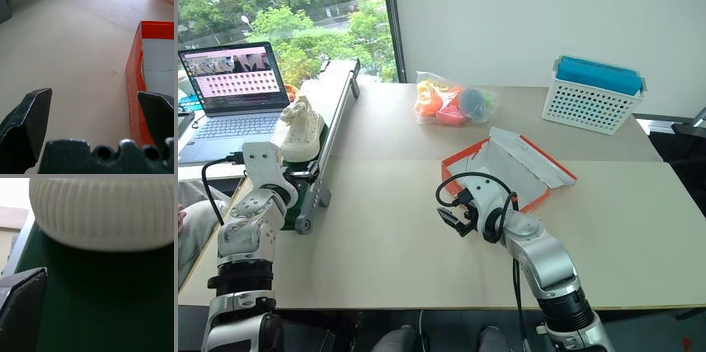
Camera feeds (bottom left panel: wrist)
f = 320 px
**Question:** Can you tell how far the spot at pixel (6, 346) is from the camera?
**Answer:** 70 mm

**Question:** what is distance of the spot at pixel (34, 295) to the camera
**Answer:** 94 mm

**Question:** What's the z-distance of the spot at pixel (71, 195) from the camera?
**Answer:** 128 mm

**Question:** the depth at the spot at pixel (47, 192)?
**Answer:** 134 mm

